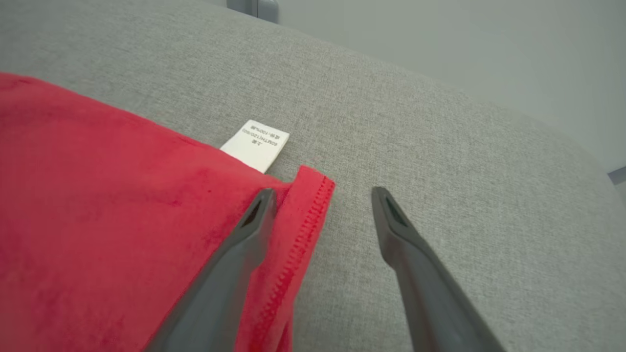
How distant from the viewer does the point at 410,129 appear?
18.9 centimetres

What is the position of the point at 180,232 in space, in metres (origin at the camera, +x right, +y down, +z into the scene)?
(-0.060, 0.026, 0.109)

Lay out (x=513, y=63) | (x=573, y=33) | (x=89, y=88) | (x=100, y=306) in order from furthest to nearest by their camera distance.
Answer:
1. (x=513, y=63)
2. (x=573, y=33)
3. (x=89, y=88)
4. (x=100, y=306)

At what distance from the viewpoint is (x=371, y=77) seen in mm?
211

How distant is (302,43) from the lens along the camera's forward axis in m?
0.214

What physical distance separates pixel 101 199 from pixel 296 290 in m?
0.101

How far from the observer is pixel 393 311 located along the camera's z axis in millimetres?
124

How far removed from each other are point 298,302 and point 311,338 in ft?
0.054

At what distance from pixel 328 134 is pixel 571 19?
0.496 m

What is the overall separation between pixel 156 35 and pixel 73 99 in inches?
3.23

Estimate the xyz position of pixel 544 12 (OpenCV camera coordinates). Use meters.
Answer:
(0.369, -0.261, 0.361)

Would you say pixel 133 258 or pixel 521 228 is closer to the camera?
pixel 133 258

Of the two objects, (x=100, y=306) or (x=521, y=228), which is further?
(x=521, y=228)

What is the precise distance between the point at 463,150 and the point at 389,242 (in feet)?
0.488

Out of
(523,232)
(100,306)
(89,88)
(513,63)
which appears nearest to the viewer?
(100,306)

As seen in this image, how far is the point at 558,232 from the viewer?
0.177 m

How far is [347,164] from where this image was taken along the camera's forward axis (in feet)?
0.522

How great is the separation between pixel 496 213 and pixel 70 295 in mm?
243

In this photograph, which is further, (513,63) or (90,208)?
(513,63)

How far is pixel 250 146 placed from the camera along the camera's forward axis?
0.137 metres

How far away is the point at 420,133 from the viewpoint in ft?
0.622

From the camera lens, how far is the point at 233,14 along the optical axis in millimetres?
215

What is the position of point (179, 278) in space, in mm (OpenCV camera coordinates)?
(-56, 43, 101)
